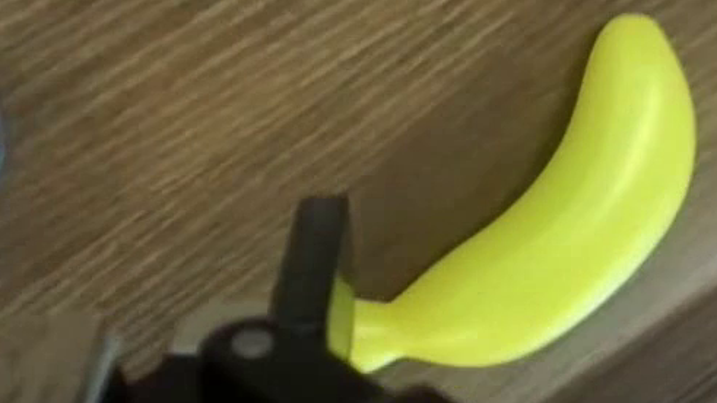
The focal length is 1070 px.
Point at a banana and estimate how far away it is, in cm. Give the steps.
Location: (529, 275)
Endpoints: (426, 361), (684, 78)
Size in pixels = sqrt((684 - 426)^2 + (361 - 78)^2) = 383 px
Actual size: about 8.5 cm
Depth = focal length * actual size / size in pixels = 1070 * 8.5 / 383 = 23.7 cm
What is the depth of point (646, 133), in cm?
23.3
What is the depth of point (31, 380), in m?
0.104
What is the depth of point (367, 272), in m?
0.244
